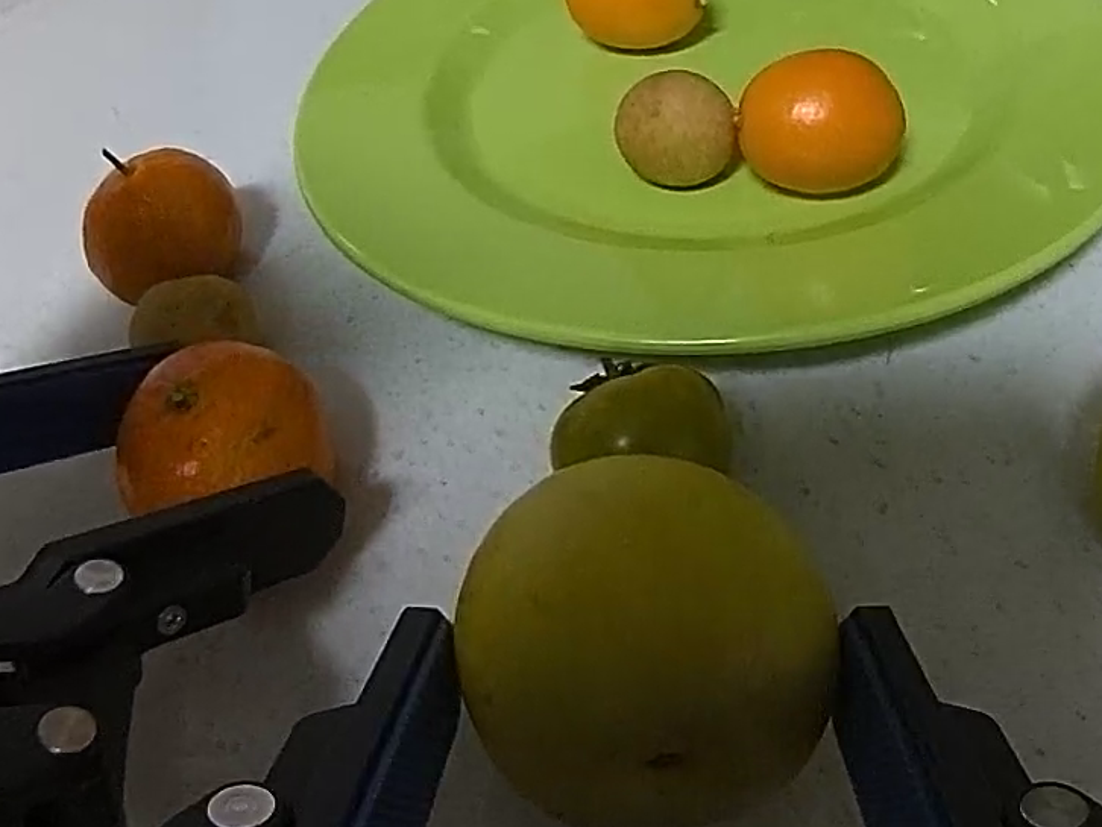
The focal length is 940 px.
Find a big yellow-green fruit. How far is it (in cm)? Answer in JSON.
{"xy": [647, 636], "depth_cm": 9.9}
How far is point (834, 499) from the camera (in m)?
0.158
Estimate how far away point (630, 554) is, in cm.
10.3
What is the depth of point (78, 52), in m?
0.337
